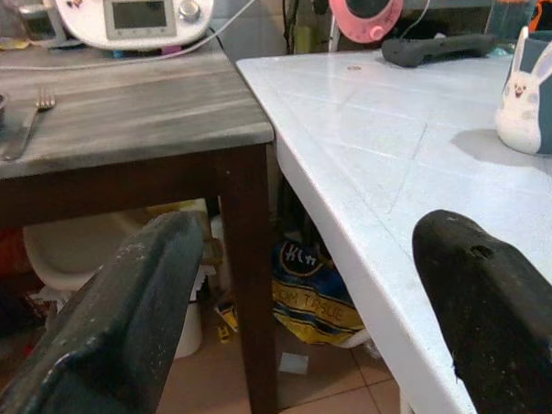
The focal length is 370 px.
Input: What's the range from the camera to the spot at pixel (496,30)? Reply in plain English.
Output: 26.1 inches.
Input: What's the range from the camera to the spot at pixel (307,403)? Reply in plain English.
Output: 33.6 inches.
Input: What's the range from the camera to the spot at pixel (521,409)? Reply in plain English.
Output: 2.3 inches.
